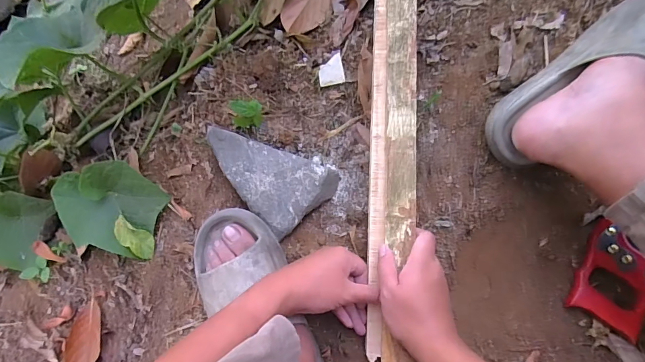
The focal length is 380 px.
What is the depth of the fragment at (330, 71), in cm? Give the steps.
Edge pixels: (335, 52), (341, 83)
True size ≈ 4.6 cm
Size in the image = √((341 - 335)² + (83 - 52)²) = 32 px
Depth = focal length · true size / size in the image = 380 · 4.6 / 32 = 54.6 cm
